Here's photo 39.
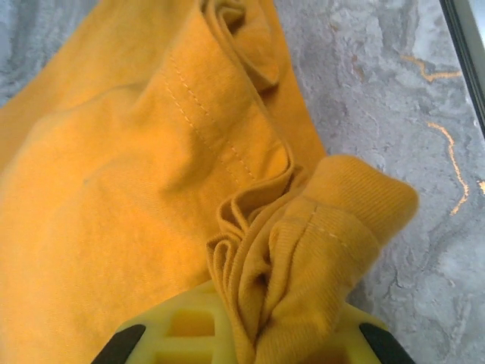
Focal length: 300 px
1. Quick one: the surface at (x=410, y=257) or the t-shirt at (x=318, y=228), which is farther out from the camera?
surface at (x=410, y=257)
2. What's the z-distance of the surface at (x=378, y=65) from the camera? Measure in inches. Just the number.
4.8
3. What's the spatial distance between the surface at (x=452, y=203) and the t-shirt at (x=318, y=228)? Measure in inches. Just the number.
3.0
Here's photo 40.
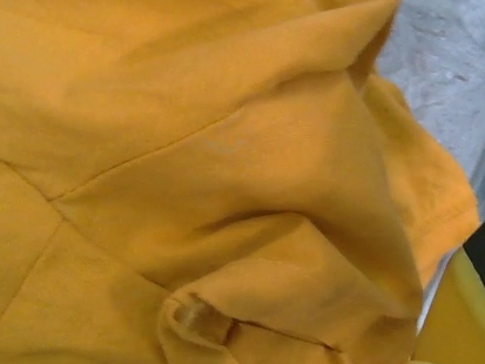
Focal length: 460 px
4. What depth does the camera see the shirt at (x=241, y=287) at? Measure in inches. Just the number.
5.1
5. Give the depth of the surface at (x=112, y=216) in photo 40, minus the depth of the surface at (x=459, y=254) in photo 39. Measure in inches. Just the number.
1.1
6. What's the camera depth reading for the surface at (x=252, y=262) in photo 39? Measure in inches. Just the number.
2.5
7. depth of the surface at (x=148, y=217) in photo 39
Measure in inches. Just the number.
4.6
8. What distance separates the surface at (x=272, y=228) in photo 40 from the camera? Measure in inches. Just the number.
5.7
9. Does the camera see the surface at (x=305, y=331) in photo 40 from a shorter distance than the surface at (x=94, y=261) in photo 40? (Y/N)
N.
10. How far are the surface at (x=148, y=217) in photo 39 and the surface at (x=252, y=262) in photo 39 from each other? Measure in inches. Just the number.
2.6
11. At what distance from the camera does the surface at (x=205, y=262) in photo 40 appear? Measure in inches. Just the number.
5.5
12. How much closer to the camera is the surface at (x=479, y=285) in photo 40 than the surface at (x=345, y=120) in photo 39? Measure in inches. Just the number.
1.1
